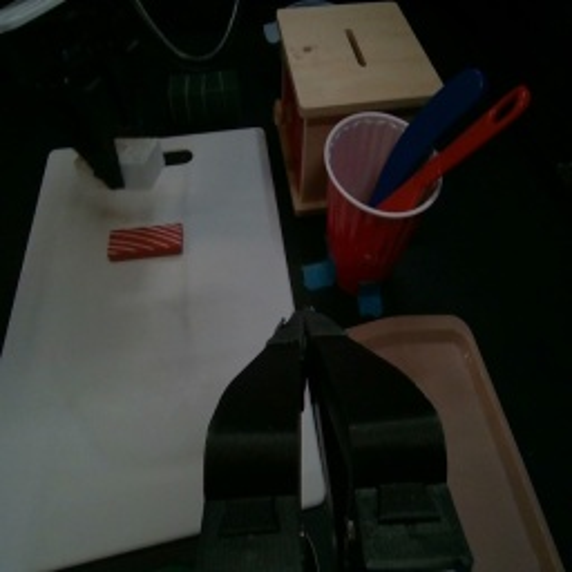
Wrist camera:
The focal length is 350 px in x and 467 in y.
Estimate the distance from the camera to pixel [177, 410]. I need it in metres. Reply in plain English. It's roughly 0.313 metres from the lens.
In this picture, how far from the camera is pixel [360, 27]? I need it in metres. Reply in plain English. 0.410 metres.
what is distance of pixel [454, 224] to the camera
I need it in metres. Reply in plain English. Maybe 0.428 metres.
How far is pixel [262, 110] from me, looking through this camera? I need it in metres. Reply in plain English. I'd say 0.527 metres.
